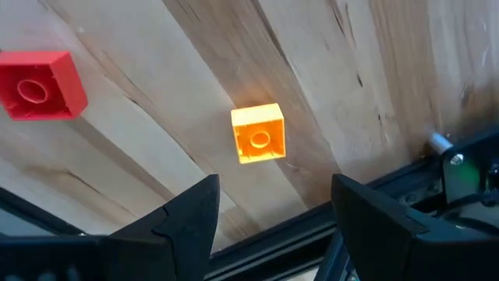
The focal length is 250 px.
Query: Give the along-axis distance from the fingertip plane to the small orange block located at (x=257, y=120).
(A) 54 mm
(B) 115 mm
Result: A
